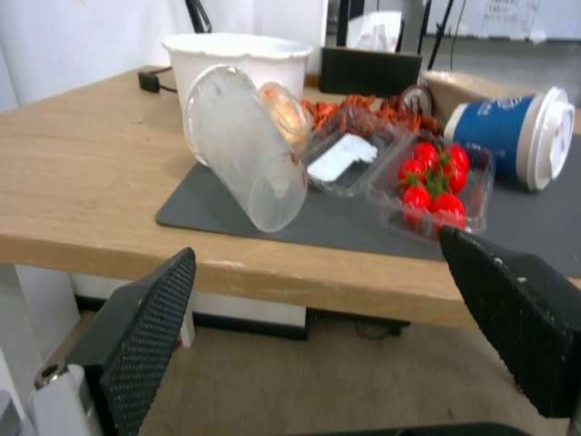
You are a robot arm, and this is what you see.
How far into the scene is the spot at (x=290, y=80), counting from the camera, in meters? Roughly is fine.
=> 0.40
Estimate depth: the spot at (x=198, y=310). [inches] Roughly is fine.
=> 44
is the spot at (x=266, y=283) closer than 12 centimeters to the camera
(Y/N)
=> N
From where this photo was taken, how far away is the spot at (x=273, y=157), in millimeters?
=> 227
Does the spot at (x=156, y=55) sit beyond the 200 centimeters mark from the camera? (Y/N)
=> N
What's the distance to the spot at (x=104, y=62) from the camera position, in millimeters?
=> 816
